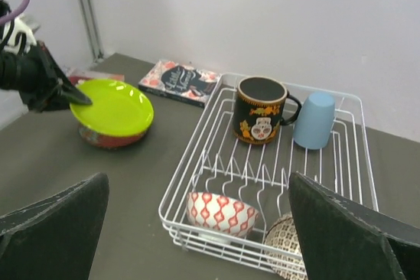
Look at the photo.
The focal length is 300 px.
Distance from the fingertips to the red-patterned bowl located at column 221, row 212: 278 mm.
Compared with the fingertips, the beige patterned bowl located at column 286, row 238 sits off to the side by 113 mm right.
